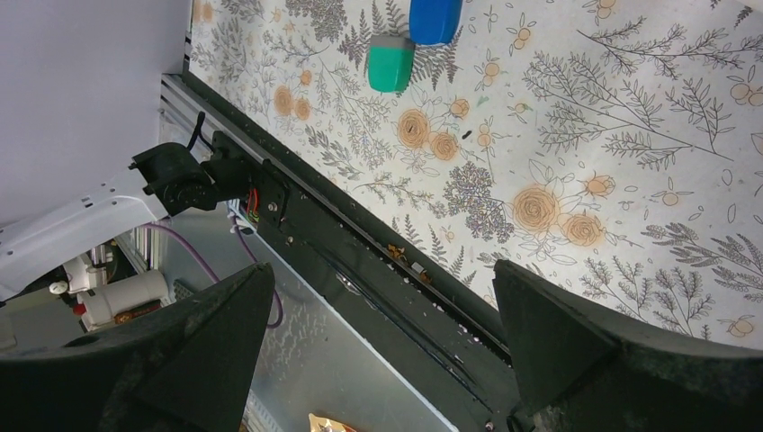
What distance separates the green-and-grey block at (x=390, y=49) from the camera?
Looks like 375 mm.
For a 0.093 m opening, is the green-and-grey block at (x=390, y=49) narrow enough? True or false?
true
